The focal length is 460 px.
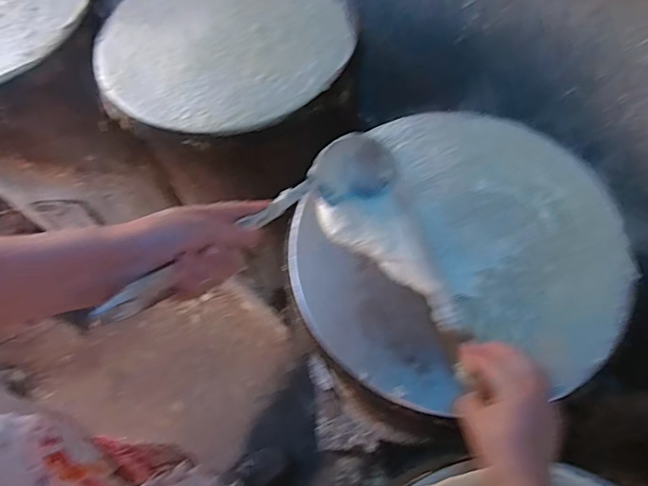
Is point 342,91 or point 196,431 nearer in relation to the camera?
point 342,91

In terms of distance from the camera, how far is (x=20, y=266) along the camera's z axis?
1.077 feet

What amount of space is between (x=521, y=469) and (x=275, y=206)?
311 millimetres

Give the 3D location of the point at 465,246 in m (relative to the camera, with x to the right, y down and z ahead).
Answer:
(0.158, 0.005, 0.508)

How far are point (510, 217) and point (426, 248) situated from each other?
0.357ft

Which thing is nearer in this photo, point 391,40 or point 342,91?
point 342,91

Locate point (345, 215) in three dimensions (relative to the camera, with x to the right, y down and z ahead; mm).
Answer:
(25, -30, 523)

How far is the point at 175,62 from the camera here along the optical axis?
0.67 m

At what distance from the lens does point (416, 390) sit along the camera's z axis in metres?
0.45

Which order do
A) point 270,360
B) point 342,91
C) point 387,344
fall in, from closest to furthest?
1. point 387,344
2. point 342,91
3. point 270,360

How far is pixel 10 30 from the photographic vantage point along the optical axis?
2.323 feet

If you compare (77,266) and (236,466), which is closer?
(77,266)

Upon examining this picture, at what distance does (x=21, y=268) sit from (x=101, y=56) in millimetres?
471

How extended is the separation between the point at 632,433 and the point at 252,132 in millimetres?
751

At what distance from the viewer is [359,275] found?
1.666 ft

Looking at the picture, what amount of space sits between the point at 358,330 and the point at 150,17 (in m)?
0.57

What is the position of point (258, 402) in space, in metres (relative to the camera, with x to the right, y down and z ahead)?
(-0.177, 0.438, 1.238)

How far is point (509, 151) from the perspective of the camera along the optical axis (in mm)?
564

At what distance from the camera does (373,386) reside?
459mm

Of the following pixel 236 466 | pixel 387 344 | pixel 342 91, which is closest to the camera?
pixel 387 344

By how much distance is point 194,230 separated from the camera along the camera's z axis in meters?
0.36

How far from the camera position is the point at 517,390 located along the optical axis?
1.251ft

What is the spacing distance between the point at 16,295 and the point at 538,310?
18.52 inches
